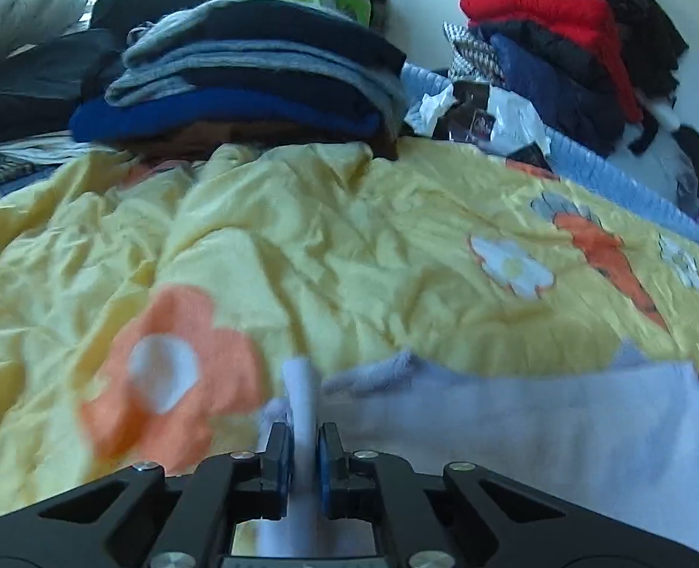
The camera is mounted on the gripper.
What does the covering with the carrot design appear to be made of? It appears to be made of soft woven fabric.
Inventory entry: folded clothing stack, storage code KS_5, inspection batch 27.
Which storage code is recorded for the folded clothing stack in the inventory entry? The recorded storage code is KS_5.
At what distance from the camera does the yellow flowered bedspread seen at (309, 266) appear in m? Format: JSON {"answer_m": 0.228}
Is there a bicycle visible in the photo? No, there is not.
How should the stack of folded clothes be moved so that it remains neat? Support it from underneath and keep it level.
